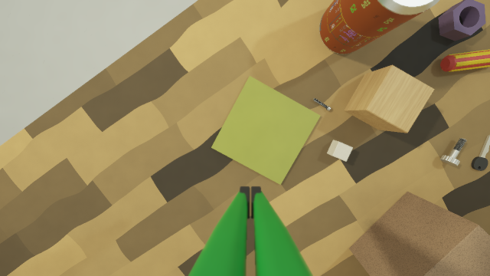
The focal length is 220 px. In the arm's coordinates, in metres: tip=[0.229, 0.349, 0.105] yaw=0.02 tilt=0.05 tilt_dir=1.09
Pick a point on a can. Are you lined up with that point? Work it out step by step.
Can: pixel (365, 21)
Spot straight below the gripper: (247, 147)
Gap right in the picture ≈ 0.109 m
Gap up in the picture ≈ 0.130 m
Picture right, in the arm's axes = (cos(yaw), sin(yaw)) = (cos(0.02), sin(0.02)) = (1.000, 0.020)
Picture up, in the arm's axes = (-sin(yaw), cos(yaw)) = (-0.020, 1.000)
Move = gap right × picture right + gap up × picture up = 0.109 × (1.000, 0.020) + 0.130 × (-0.020, 1.000) = (0.106, 0.132) m
Target = tip + move = (0.229, 0.349) + (0.106, 0.132) = (0.335, 0.481) m
Length of the move = √(0.106² + 0.132²) = 0.169 m
Lined up (within 0.02 m)? 0.169 ≥ 0.02, so no
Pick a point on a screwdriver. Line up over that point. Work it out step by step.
Screwdriver: pixel (466, 60)
Spot straight below the gripper: (247, 147)
Gap right in the picture ≈ 0.275 m
Gap up in the picture ≈ 0.110 m
Picture right, in the arm's axes = (cos(yaw), sin(yaw)) = (cos(0.02), sin(0.02)) = (1.000, 0.020)
Picture up, in the arm's axes = (-sin(yaw), cos(yaw)) = (-0.020, 1.000)
Move = gap right × picture right + gap up × picture up = 0.275 × (1.000, 0.020) + 0.110 × (-0.020, 1.000) = (0.273, 0.116) m
Target = tip + move = (0.229, 0.349) + (0.273, 0.116) = (0.502, 0.465) m
Length of the move = √(0.273² + 0.116²) = 0.297 m
Lined up to begin with (within 0.02 m)? 0.297 ≥ 0.02, so no
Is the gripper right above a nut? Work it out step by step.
Nut: pixel (468, 16)
Spot straight below the gripper: (247, 147)
Gap right in the picture ≈ 0.284 m
Gap up in the picture ≈ 0.167 m
Picture right, in the arm's axes = (cos(yaw), sin(yaw)) = (cos(0.02), sin(0.02)) = (1.000, 0.020)
Picture up, in the arm's axes = (-sin(yaw), cos(yaw)) = (-0.020, 1.000)
Move = gap right × picture right + gap up × picture up = 0.284 × (1.000, 0.020) + 0.167 × (-0.020, 1.000) = (0.281, 0.173) m
Target = tip + move = (0.229, 0.349) + (0.281, 0.173) = (0.510, 0.522) m
Length of the move = √(0.281² + 0.173²) = 0.330 m
Lined up (within 0.02 m)? 0.330 ≥ 0.02, so no
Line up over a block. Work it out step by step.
Block: pixel (339, 150)
Spot straight below the gripper: (247, 147)
Gap right in the picture ≈ 0.121 m
Gap up in the picture ≈ -0.002 m
Picture right, in the arm's axes = (cos(yaw), sin(yaw)) = (cos(0.02), sin(0.02)) = (1.000, 0.020)
Picture up, in the arm's axes = (-sin(yaw), cos(yaw)) = (-0.020, 1.000)
Move = gap right × picture right + gap up × picture up = 0.121 × (1.000, 0.020) + (-0.002) × (-0.020, 1.000) = (0.121, 0.000) m
Target = tip + move = (0.229, 0.349) + (0.121, 0.000) = (0.350, 0.349) m
Length of the move = √(0.121² + 0.000²) = 0.121 m
Lined up to begin with (within 0.02 m)? 0.121 ≥ 0.02, so no
